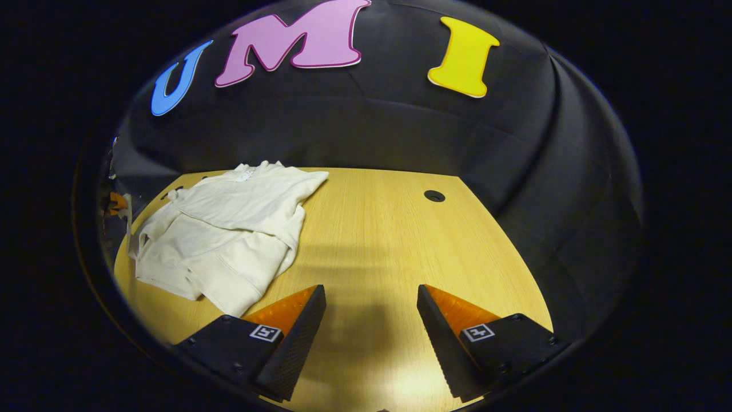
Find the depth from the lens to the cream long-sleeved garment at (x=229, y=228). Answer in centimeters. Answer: About 28.4 cm
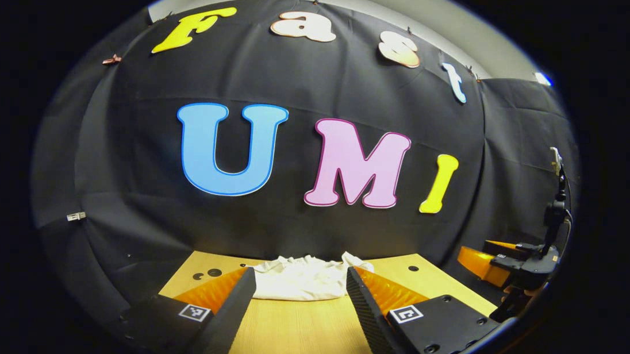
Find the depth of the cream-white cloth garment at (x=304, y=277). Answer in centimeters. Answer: About 55.5 cm
